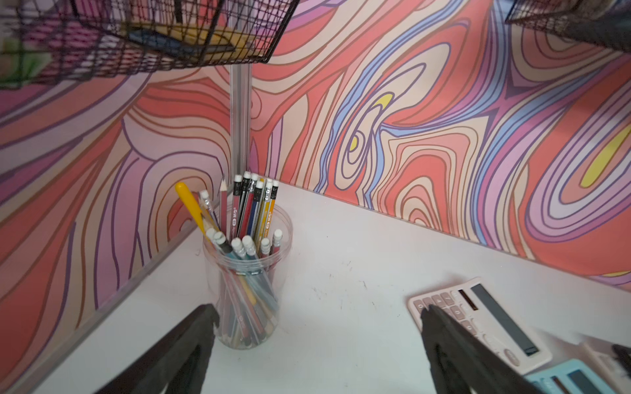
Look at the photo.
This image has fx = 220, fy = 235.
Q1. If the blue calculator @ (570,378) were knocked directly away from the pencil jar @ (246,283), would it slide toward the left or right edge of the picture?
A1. Right

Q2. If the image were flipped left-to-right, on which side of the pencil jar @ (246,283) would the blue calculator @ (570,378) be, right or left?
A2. Left

